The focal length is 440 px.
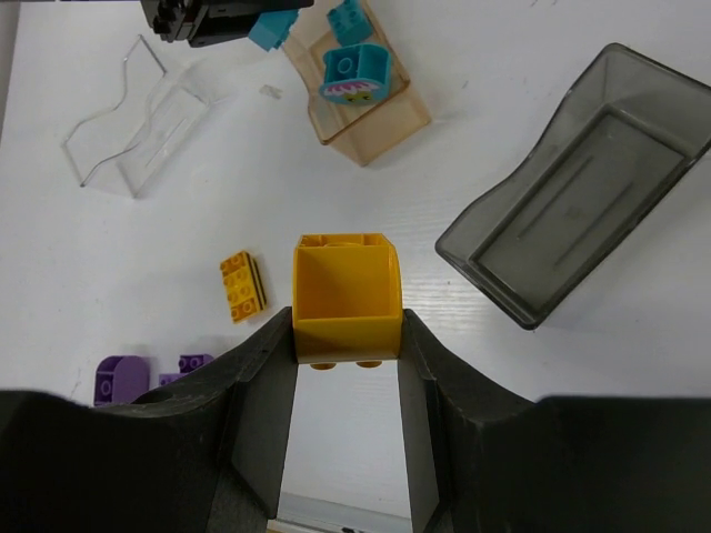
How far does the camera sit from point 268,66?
45.9cm

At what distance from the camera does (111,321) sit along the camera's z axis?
51.0 centimetres

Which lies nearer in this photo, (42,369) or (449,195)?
(449,195)

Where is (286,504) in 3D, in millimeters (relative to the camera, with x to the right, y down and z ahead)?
(-69, 209, 374)

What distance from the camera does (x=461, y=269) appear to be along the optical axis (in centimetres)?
27.2

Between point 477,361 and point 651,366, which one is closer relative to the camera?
point 651,366

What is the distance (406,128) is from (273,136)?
14.9 cm

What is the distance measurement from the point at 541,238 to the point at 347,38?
24.8 centimetres

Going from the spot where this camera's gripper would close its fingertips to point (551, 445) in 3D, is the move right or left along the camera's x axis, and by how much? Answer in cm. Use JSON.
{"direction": "right", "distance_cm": 2.0}

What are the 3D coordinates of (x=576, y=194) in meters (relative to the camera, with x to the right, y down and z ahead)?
(0.149, -0.048, 0.307)

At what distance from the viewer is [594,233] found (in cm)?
29.7

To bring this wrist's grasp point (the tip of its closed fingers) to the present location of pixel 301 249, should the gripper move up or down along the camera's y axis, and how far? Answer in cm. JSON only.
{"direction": "up", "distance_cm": 2.3}

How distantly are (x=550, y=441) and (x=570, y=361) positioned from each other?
0.29 meters

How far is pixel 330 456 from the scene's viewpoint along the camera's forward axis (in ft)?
1.19

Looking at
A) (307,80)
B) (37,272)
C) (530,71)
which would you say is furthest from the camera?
(37,272)

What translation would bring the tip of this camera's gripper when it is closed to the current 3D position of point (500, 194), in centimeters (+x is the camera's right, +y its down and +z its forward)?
(9.5, -6.4, 13.9)

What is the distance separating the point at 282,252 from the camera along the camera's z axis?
0.41 m

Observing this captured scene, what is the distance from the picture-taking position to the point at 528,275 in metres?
0.31

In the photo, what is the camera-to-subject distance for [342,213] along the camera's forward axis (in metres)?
0.39

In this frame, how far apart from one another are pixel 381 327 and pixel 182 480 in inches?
3.05

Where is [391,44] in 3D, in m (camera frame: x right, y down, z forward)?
(0.024, -0.199, 0.395)

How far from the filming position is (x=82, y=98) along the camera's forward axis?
60.7 centimetres

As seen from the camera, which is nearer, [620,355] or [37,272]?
[620,355]

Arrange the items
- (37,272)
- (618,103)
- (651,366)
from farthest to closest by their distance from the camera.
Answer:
(37,272) → (618,103) → (651,366)

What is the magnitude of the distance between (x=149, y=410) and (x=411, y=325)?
0.07m

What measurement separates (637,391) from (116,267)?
53.8 centimetres

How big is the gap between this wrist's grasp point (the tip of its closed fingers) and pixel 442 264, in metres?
0.21
